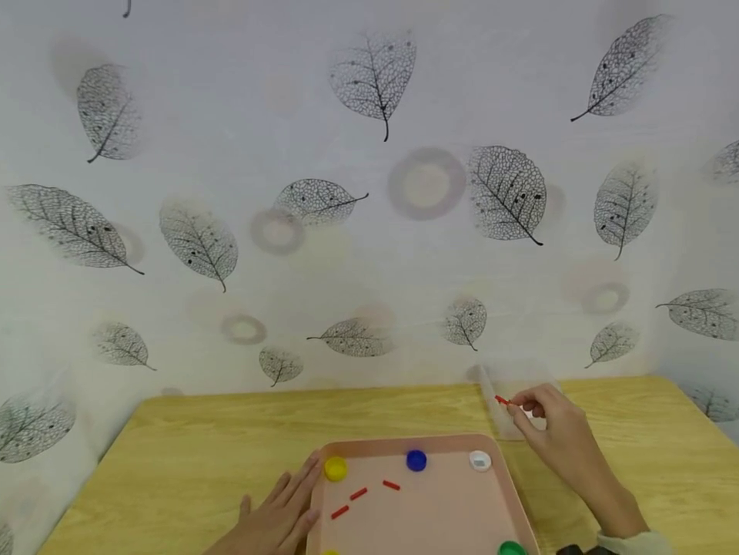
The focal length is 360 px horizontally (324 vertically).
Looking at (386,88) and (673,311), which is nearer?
(386,88)

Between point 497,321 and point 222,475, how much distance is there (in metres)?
0.512

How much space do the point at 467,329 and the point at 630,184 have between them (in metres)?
0.321

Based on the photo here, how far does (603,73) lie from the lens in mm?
408

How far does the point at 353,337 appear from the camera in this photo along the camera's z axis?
612mm

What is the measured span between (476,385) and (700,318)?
390 millimetres

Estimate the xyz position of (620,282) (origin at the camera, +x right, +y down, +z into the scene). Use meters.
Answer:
(0.386, 0.009, 0.564)

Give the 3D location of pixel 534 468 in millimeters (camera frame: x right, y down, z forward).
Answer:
(241, 309, 533)

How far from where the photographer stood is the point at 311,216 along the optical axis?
0.479 m

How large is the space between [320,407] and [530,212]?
50.0cm

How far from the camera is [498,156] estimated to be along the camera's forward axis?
450 mm

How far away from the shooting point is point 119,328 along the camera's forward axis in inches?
23.77

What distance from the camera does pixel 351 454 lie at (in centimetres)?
55.5

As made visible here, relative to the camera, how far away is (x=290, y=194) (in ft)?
1.515

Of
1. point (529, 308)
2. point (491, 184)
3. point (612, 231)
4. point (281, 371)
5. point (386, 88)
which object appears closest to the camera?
point (386, 88)

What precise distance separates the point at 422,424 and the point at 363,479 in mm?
135

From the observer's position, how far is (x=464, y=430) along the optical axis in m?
0.596

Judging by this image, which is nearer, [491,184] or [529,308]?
[491,184]

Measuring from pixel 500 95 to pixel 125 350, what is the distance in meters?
0.713

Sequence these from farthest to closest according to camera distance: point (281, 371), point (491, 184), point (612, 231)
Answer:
point (281, 371), point (612, 231), point (491, 184)

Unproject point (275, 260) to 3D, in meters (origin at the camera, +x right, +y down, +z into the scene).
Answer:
(-0.132, -0.026, 0.509)

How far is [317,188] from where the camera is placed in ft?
1.505

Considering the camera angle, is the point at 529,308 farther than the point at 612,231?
Yes
